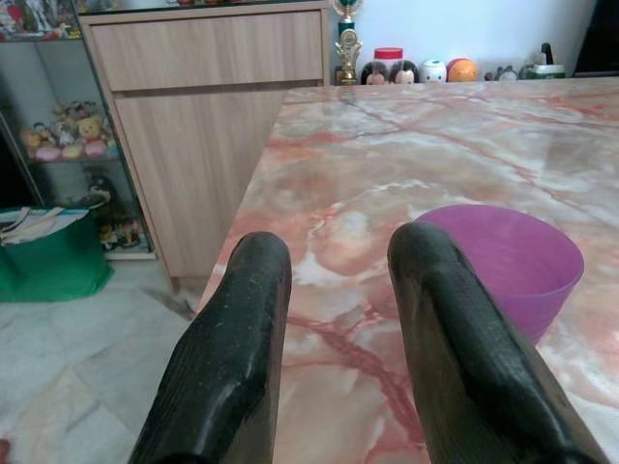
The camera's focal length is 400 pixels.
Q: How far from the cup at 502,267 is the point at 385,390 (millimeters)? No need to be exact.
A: 90
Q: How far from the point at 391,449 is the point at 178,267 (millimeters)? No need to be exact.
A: 1251
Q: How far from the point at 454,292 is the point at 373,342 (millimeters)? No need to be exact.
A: 176
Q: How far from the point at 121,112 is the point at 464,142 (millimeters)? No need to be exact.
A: 903
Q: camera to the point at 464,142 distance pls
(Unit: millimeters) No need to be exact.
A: 530
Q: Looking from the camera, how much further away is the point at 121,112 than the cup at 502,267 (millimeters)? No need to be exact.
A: 835
